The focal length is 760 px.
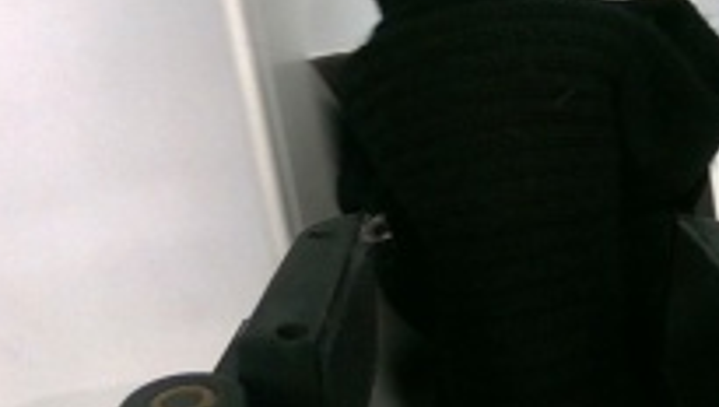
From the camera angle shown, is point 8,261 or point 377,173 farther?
point 8,261

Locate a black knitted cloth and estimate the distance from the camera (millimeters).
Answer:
[548, 107], 96 millimeters

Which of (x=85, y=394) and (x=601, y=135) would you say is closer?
(x=601, y=135)

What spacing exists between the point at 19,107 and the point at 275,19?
0.07 metres

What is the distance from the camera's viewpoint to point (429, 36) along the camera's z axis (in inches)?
3.71

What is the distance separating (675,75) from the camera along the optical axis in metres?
0.09

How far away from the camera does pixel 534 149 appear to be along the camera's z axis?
9.5cm

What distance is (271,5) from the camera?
18.0 centimetres

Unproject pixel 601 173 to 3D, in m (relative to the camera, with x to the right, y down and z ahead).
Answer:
(0.030, -0.004, 0.092)

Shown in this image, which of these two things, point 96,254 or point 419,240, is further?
point 96,254

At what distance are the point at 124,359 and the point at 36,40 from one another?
0.262 feet

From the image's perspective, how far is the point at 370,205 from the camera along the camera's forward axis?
103 mm

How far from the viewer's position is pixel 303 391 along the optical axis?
73mm

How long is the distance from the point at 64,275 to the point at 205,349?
1.55 inches

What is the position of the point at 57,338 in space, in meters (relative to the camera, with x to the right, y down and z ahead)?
(-0.075, 0.034, 0.200)

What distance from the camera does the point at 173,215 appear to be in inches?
7.48

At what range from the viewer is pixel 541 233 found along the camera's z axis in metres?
0.09
